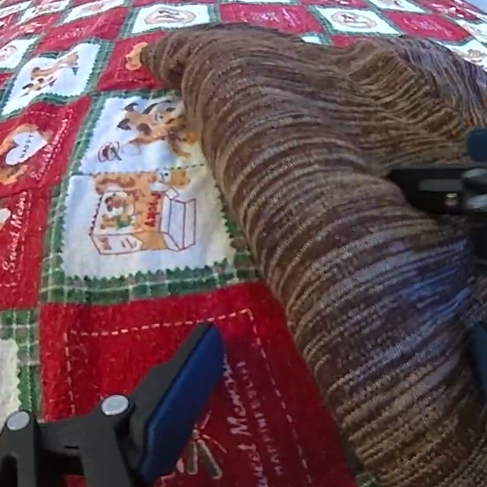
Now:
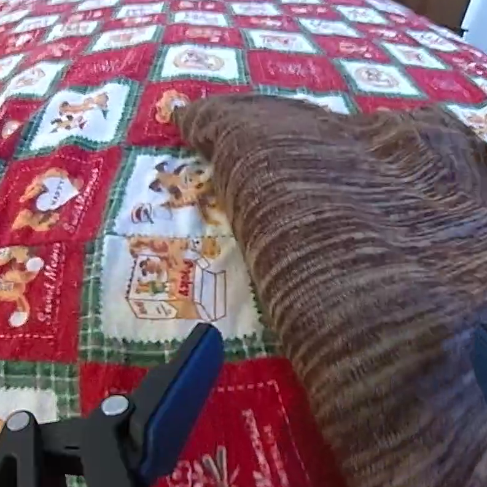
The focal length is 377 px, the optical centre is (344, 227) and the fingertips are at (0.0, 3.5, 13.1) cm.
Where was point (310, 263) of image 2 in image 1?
[289, 159]
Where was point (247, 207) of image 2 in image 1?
[218, 113]
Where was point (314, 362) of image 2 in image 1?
[294, 265]
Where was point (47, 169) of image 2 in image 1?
[17, 127]
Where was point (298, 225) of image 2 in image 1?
[275, 125]
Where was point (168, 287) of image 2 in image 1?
[134, 219]
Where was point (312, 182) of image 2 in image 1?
[289, 92]
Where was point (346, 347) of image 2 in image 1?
[332, 240]
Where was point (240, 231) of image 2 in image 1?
[209, 141]
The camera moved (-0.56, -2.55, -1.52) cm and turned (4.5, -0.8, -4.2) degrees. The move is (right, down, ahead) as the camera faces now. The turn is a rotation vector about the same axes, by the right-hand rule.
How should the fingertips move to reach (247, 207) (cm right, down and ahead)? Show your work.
Match in image 1: (218, 113)
Lens distortion: too large to triangulate
Estimated depth ≈ 16.7 cm
Right of the camera = (x - centre x) × depth / focal length = (247 - 344) × 16.7 / 377 = -4.3 cm
Down from the camera = (y - centre y) × depth / focal length = (207 - 227) × 16.7 / 377 = -0.9 cm
From the fingertips = (right, down, depth) - fingertips = (-4.3, -0.9, 16.7) - (0.0, 3.5, 13.1) = (-4.3, -4.4, 3.6) cm
Between the fingers? no
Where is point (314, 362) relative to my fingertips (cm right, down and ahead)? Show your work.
Match in image 1: (294, 265)
Lens distortion: too large to triangulate
Estimated depth ≈ 12.1 cm
Right of the camera ≈ -1.0 cm
Down from the camera ≈ 4.6 cm
From the fingertips = (right, down, depth) - fingertips = (-1.0, 4.6, 12.1) - (0.0, 3.5, 13.1) = (-1.0, 1.1, -1.0) cm
Between the fingers? yes
